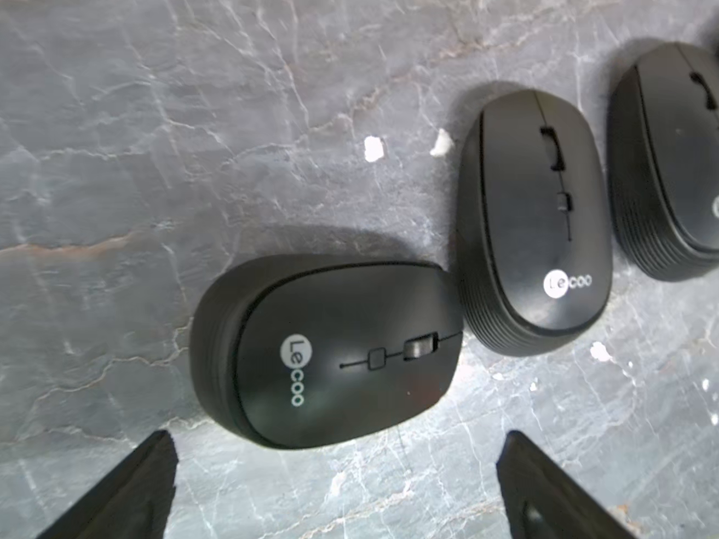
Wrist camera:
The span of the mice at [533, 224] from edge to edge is 5.8 centimeters.
